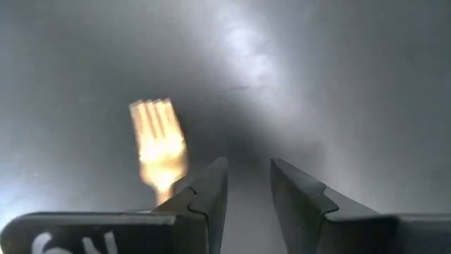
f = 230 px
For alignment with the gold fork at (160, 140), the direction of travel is left.
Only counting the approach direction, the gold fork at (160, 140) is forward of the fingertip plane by 3.0 cm.
